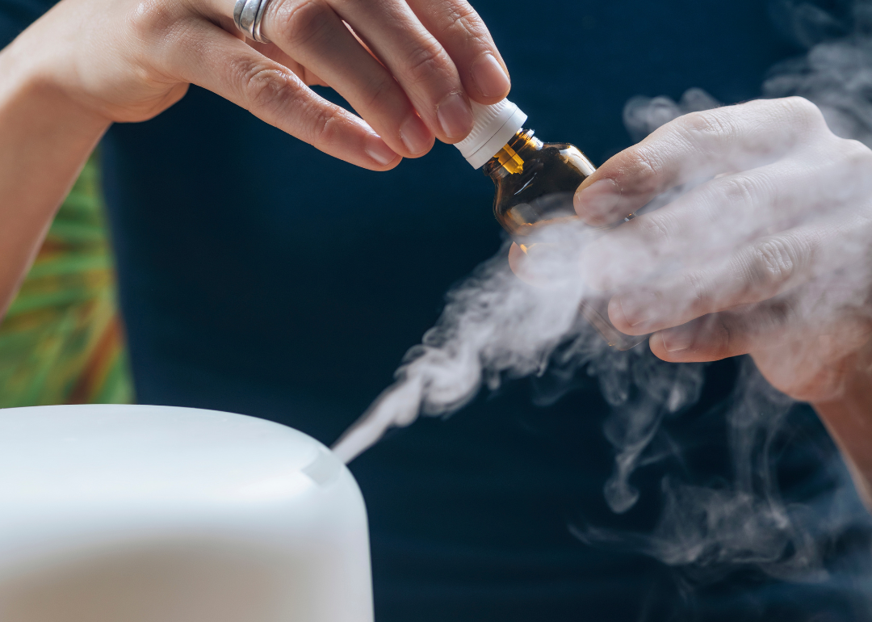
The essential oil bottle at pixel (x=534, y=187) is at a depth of 0.234 m.
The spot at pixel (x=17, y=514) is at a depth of 0.170 m.
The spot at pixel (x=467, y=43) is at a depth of 0.221 m.
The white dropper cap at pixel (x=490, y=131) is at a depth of 0.223 m.
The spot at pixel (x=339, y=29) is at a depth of 0.221 m.
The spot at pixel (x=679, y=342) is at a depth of 0.225 m.
